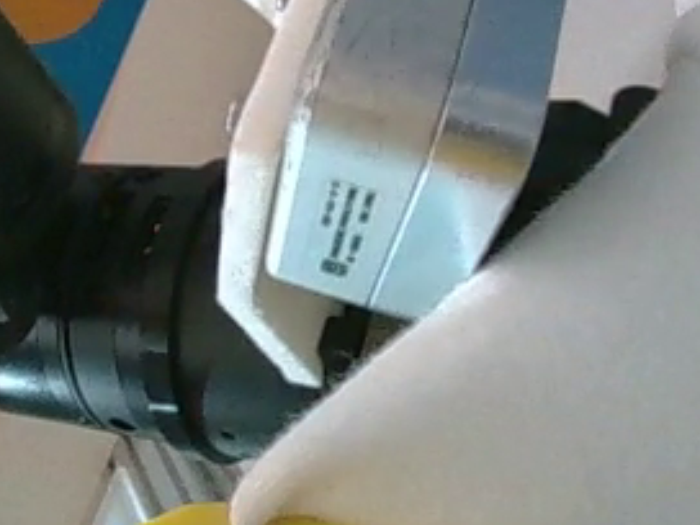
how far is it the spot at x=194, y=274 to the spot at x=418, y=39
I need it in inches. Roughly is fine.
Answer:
4 inches.
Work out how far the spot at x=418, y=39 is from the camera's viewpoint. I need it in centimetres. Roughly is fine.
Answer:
10 centimetres.
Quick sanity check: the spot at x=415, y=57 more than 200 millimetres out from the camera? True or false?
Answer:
False.
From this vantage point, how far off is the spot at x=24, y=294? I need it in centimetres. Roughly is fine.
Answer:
18 centimetres.
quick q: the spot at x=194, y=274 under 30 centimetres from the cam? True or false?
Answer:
True.
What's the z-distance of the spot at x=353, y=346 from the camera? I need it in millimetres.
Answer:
150 millimetres.
